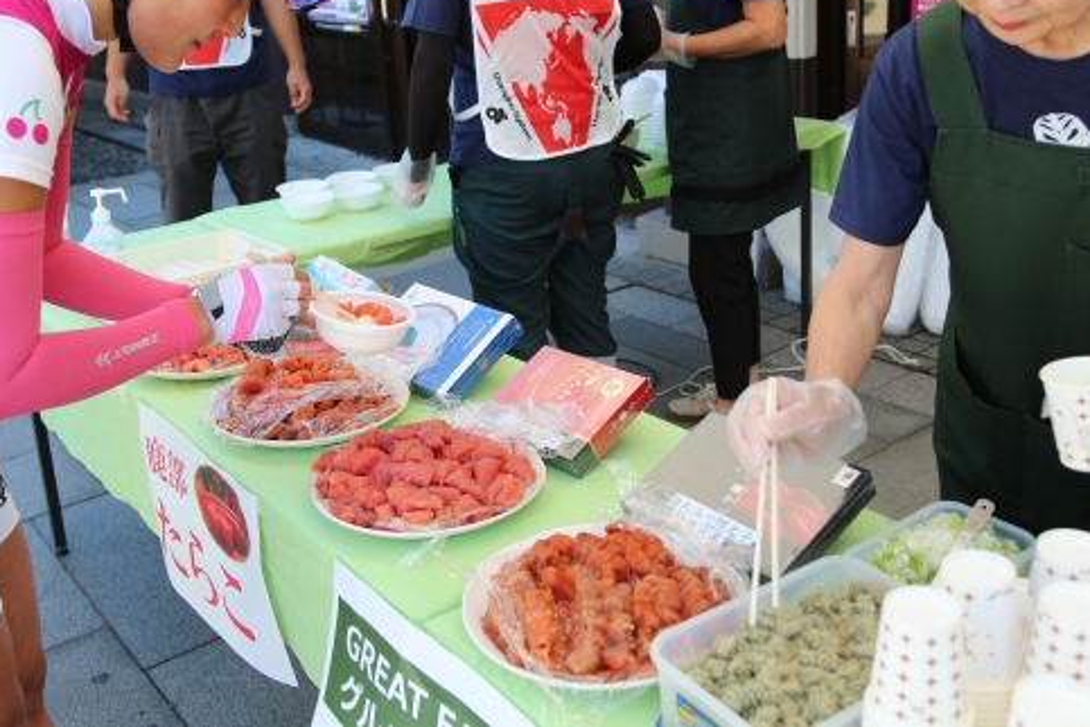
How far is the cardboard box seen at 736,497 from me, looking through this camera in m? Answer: 1.54 m.
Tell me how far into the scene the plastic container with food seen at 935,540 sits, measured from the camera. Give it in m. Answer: 1.35 m.
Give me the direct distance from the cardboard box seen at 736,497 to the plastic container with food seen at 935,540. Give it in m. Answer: 0.24 m.
